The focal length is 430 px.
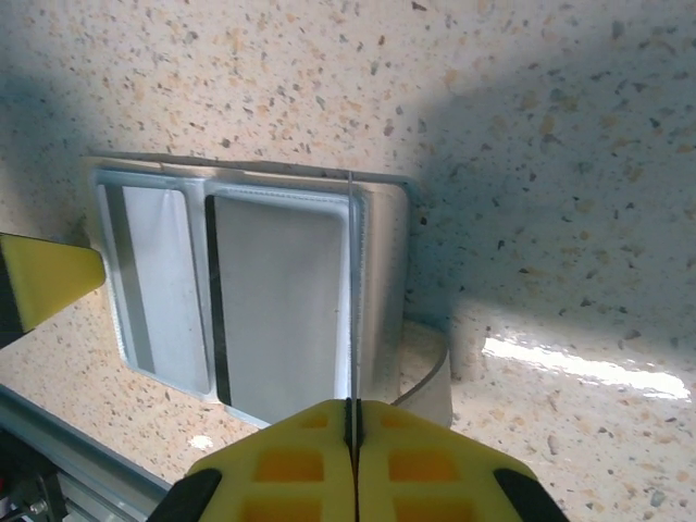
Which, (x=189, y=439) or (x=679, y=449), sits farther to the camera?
(x=189, y=439)

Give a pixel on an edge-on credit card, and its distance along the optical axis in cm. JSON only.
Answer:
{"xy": [350, 283], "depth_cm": 12.7}

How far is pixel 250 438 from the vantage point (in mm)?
73

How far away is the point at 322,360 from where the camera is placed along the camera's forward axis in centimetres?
14.0

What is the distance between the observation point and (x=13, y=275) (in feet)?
0.49

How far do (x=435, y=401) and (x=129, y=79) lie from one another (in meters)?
0.16

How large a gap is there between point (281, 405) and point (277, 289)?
46 millimetres

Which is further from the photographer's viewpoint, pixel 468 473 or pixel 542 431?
pixel 542 431

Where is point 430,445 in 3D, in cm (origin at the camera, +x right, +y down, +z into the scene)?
(1.3, 3.0, 7.1)

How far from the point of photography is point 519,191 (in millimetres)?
106

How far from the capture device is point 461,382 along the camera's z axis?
129mm

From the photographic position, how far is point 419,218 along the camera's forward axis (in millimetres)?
121

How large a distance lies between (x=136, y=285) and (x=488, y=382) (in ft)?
0.48

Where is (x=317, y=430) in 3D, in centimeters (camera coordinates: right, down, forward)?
(-0.6, 3.0, 7.7)

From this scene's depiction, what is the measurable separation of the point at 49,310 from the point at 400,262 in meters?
0.13

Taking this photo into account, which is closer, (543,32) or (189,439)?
(543,32)

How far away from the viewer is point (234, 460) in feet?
0.22

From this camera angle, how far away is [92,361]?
9.72 inches
